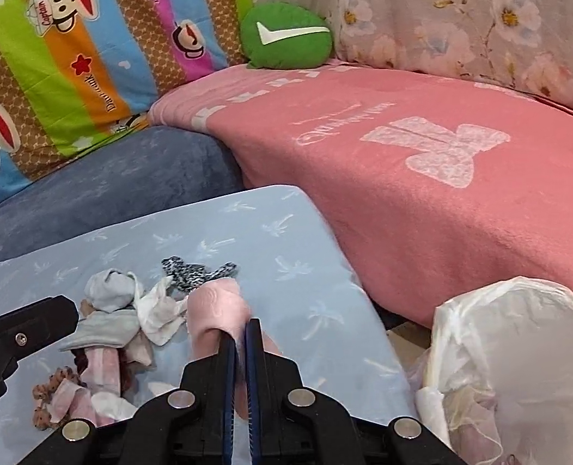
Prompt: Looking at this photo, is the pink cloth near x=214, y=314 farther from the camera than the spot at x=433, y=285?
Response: nope

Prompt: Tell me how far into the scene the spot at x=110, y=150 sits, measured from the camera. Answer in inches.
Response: 37.0 inches

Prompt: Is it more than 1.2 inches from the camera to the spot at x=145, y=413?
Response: yep

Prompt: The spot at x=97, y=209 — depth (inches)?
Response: 26.3 inches

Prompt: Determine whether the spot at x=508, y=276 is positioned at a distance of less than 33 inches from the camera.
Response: yep

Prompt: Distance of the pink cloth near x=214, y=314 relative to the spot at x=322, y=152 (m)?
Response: 0.476 metres

